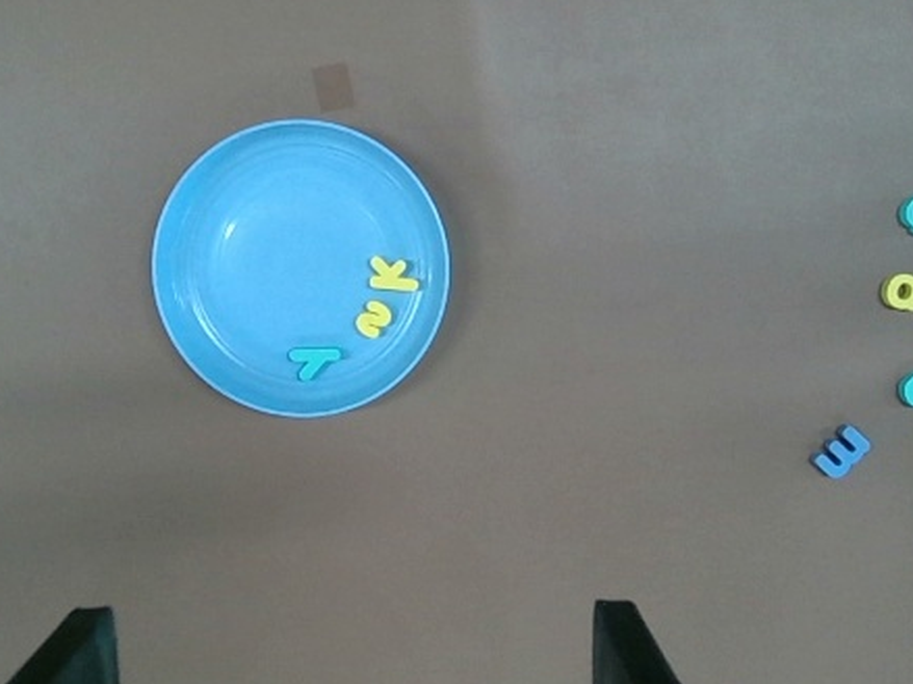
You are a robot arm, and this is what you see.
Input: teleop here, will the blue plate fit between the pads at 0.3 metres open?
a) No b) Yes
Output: b) Yes
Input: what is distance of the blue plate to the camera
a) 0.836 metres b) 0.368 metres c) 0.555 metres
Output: c) 0.555 metres
